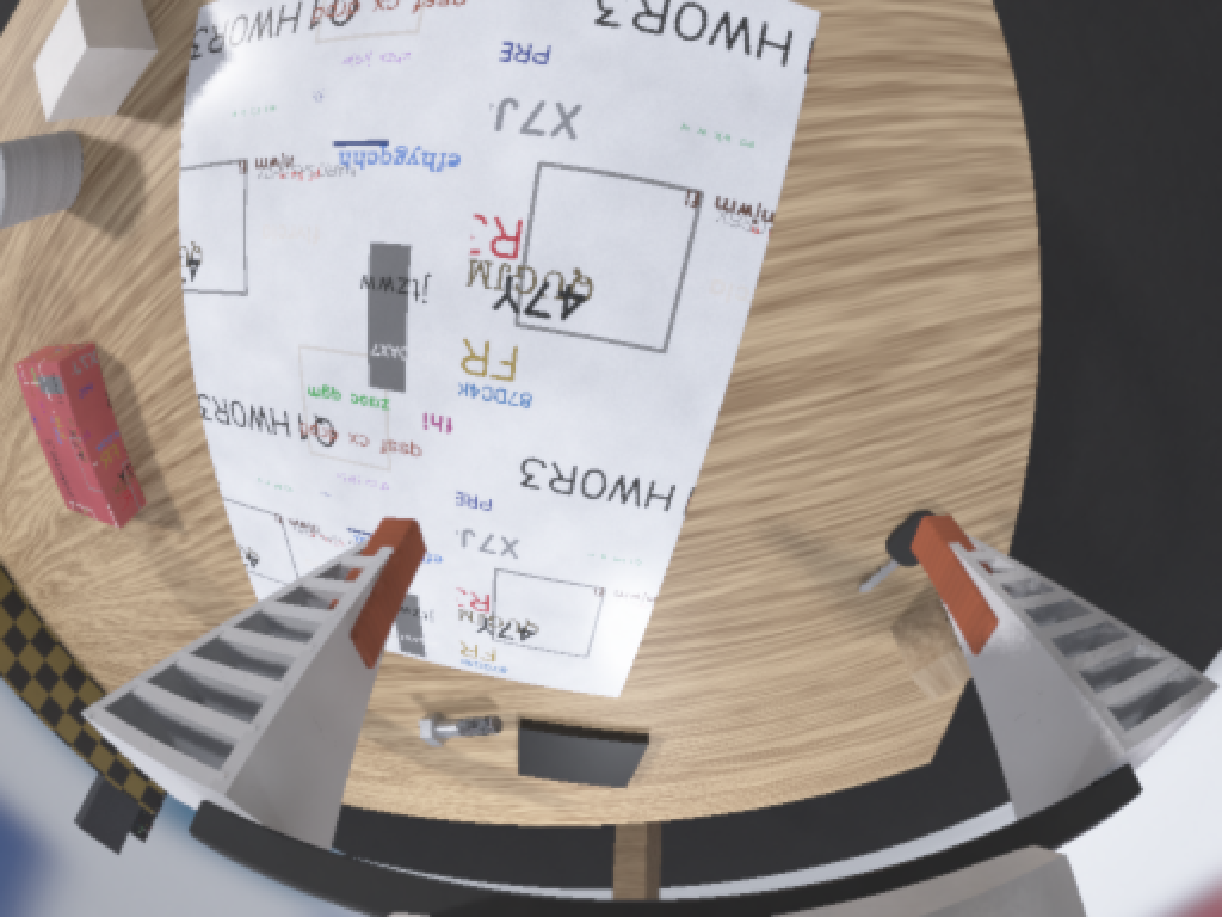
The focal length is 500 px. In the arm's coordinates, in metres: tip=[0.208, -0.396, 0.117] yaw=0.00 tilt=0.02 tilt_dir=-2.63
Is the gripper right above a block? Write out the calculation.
Block: at (932, 650)
Going straight down, the gripper lands at: (664, 391)
Error right in the picture ≈ 0.129 m
Error up in the picture ≈ -0.111 m
Picture right, in the arm's axes = (cos(yaw), sin(yaw)) = (cos(0.00), sin(0.00)) = (1.000, 0.000)
Picture up, in the arm's axes = (-sin(yaw), cos(yaw)) = (0.000, 1.000)
Move = error right × picture right + error up × picture up = 0.129 × (1.000, 0.000) + (-0.111) × (0.000, 1.000) = (0.129, -0.111) m
Goal = tip + move = (0.208, -0.396) + (0.129, -0.111) = (0.337, -0.507) m
Length of the move = √(0.129² + (-0.111)²) = 0.170 m
Lined up (within 0.02 m)? 0.170 ≥ 0.02, so no
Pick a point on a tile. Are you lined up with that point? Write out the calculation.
Tile: at (578, 753)
Going straight down, the gripper lands at: (664, 391)
Error right in the picture ≈ -0.040 m
Error up in the picture ≈ -0.229 m
Picture right, in the arm's axes = (cos(yaw), sin(yaw)) = (cos(0.00), sin(0.00)) = (1.000, 0.000)
Picture up, in the arm's axes = (-sin(yaw), cos(yaw)) = (0.000, 1.000)
Move = error right × picture right + error up × picture up = -0.040 × (1.000, 0.000) + (-0.229) × (0.000, 1.000) = (-0.040, -0.229) m
Goal = tip + move = (0.208, -0.396) + (-0.040, -0.229) = (0.168, -0.625) m
Length of the move = √((-0.040)² + (-0.229)²) = 0.232 m
Lined up (within 0.02 m)? 0.232 ≥ 0.02, so no
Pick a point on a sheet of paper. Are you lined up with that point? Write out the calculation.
Sheet of paper: at (480, 294)
Going straight down, the gripper lands at: (664, 391)
Error right in the picture ≈ -0.055 m
Error up in the picture ≈ 0.032 m
Picture right, in the arm's axes = (cos(yaw), sin(yaw)) = (cos(0.00), sin(0.00)) = (1.000, 0.000)
Picture up, in the arm's axes = (-sin(yaw), cos(yaw)) = (0.000, 1.000)
Move = error right × picture right + error up × picture up = -0.055 × (1.000, 0.000) + 0.032 × (0.000, 1.000) = (-0.055, 0.032) m
Goal = tip + move = (0.208, -0.396) + (-0.055, 0.032) = (0.153, -0.364) m
Length of the move = √((-0.055)² + 0.032²) = 0.064 m
Lined up (within 0.02 m)? 0.064 ≥ 0.02, so no
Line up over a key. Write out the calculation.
Key: at (898, 550)
Going straight down, the gripper lands at: (664, 391)
Error right in the picture ≈ 0.101 m
Error up in the picture ≈ -0.066 m
Picture right, in the arm's axes = (cos(yaw), sin(yaw)) = (cos(0.00), sin(0.00)) = (1.000, 0.000)
Picture up, in the arm's axes = (-sin(yaw), cos(yaw)) = (0.000, 1.000)
Move = error right × picture right + error up × picture up = 0.101 × (1.000, 0.000) + (-0.066) × (0.000, 1.000) = (0.101, -0.066) m
Goal = tip + move = (0.208, -0.396) + (0.101, -0.066) = (0.309, -0.462) m
Length of the move = √(0.101² + (-0.066)²) = 0.121 m
Lined up to begin with (within 0.02 m)? 0.121 ≥ 0.02, so no
